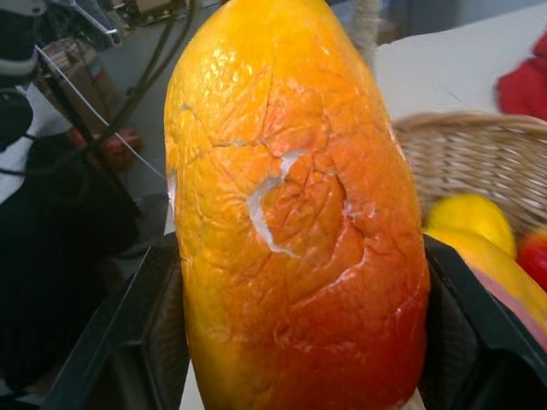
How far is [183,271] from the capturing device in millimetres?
68

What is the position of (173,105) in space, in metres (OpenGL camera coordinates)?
(-0.021, 0.021, -0.072)

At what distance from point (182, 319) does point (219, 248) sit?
0.02 m

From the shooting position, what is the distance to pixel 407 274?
61mm

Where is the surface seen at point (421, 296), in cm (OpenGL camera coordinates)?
(2.9, -1.8, -6.4)

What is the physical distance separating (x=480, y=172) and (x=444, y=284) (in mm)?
215

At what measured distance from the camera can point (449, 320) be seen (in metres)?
0.06

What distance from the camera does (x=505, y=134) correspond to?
0.22 meters

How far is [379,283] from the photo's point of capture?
0.192ft

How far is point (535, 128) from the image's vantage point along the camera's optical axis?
0.20 metres

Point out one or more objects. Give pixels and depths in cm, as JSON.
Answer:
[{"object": "mango", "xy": [294, 222], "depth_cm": 5.8}]

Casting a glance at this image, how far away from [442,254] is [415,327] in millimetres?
19

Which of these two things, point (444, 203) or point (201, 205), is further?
point (444, 203)

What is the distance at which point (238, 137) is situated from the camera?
0.06 meters

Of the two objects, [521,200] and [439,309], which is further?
[521,200]

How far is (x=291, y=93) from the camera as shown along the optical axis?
6.1cm

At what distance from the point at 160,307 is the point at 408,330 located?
4.6 centimetres
